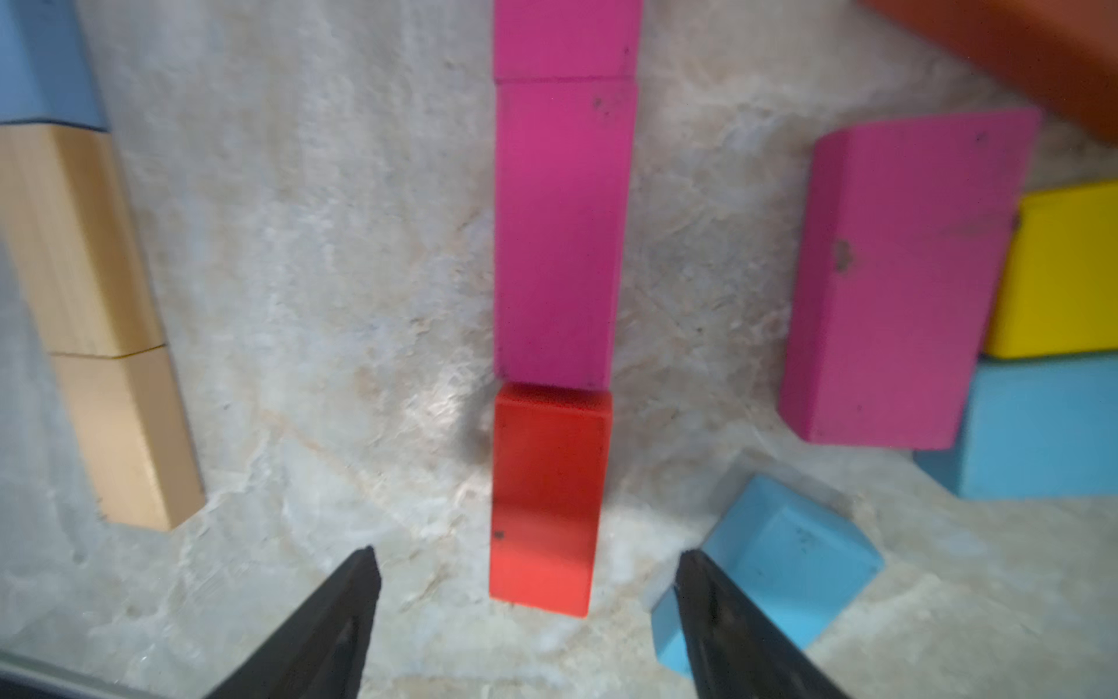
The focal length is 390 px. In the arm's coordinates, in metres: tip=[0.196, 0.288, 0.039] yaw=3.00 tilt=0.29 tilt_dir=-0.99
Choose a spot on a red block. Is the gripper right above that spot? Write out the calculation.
Red block: pixel (548, 490)
Where the gripper would land: (546, 537)
Gap right in the image ≈ 0.001 m
Gap up in the image ≈ 0.013 m
Image right, in the arm's axes = (cos(yaw), sin(yaw)) = (cos(3.00), sin(3.00)) = (-0.990, 0.141)
Image up, in the arm's axes = (-sin(yaw), cos(yaw)) = (-0.141, -0.990)
Move = gap right × image right + gap up × image up = 0.001 × (-0.990, 0.141) + 0.013 × (-0.141, -0.990) = (-0.003, -0.013) m
New position = tip + move = (0.196, 0.288) + (-0.003, -0.013) = (0.193, 0.275) m
Distance to move = √((-0.003)² + (-0.013)²) = 0.013 m
Lined up (within 0.02 m)? 0.013 < 0.02, so yes
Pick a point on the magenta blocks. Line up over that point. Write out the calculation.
Magenta blocks: pixel (560, 231)
Where the gripper would land: (546, 537)
Gap right in the image ≈ 0.004 m
Gap up in the image ≈ 0.074 m
Image right, in the arm's axes = (cos(yaw), sin(yaw)) = (cos(3.00), sin(3.00)) = (-0.990, 0.141)
Image up, in the arm's axes = (-sin(yaw), cos(yaw)) = (-0.141, -0.990)
Move = gap right × image right + gap up × image up = 0.004 × (-0.990, 0.141) + 0.074 × (-0.141, -0.990) = (-0.014, -0.073) m
New position = tip + move = (0.196, 0.288) + (-0.014, -0.073) = (0.182, 0.215) m
Distance to move = √((-0.014)² + (-0.073)²) = 0.074 m
Lined up to begin with (within 0.02 m)? 0.074 ≥ 0.02, so no
